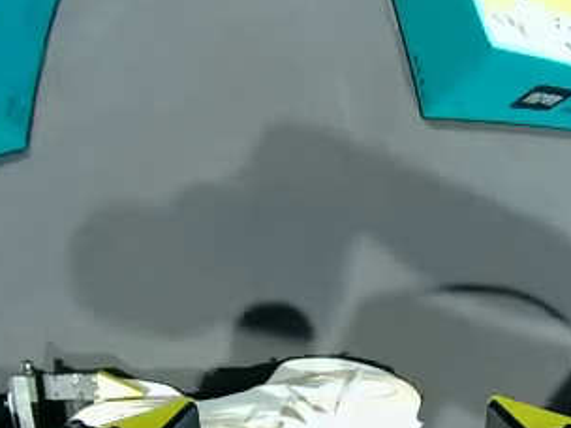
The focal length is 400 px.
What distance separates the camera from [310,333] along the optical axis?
0.33m

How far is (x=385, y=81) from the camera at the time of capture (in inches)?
15.29

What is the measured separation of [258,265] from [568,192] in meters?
0.36

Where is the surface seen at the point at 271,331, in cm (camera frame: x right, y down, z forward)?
(-1.3, 9.9, 33.0)

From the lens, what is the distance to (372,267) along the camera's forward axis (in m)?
0.35

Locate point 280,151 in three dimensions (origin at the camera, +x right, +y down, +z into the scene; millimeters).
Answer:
(-5, -58, 364)

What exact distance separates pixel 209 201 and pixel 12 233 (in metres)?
0.21

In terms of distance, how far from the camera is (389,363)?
1.081ft

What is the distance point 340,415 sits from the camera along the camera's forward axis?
0.25m

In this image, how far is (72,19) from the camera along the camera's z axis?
38.2 cm

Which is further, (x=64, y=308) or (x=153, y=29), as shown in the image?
(x=153, y=29)

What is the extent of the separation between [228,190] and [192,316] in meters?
0.11

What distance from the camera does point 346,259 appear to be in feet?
1.14

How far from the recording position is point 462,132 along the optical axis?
0.38 metres

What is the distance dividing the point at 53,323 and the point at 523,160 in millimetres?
510

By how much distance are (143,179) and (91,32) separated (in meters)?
0.20

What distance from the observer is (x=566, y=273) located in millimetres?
361

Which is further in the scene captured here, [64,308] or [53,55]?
[53,55]

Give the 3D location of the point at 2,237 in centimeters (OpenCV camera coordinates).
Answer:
(-28.7, 1.2, 32.8)

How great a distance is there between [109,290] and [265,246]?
146mm

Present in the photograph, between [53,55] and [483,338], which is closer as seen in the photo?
[483,338]
